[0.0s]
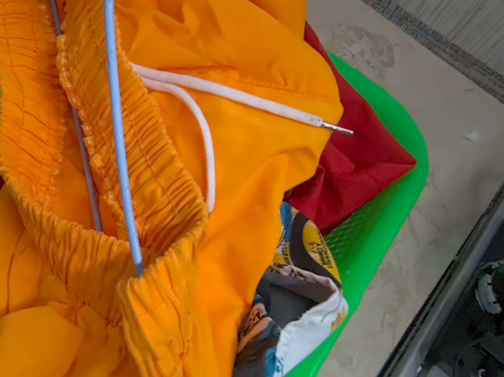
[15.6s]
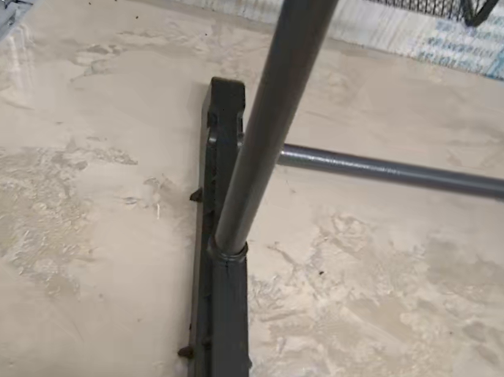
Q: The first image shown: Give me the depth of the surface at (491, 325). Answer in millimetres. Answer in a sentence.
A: The surface at (491, 325) sits 395 mm from the camera.
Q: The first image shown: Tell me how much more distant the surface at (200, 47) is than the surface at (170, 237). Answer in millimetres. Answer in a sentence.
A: The distance from the camera to the surface at (200, 47) exceeds that to the surface at (170, 237) by 80 mm.
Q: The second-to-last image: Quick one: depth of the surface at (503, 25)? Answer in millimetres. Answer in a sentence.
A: Measured from the camera, the surface at (503, 25) is 610 mm away.
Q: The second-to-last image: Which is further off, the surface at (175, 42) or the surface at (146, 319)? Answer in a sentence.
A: Between the surface at (175, 42) and the surface at (146, 319), the more distant from the lens is the surface at (175, 42).
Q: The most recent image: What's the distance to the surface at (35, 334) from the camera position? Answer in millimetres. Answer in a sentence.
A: The range from the camera to the surface at (35, 334) is 170 mm.
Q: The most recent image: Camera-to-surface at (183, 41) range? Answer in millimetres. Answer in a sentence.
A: The image puts the surface at (183, 41) at a depth of 345 mm.
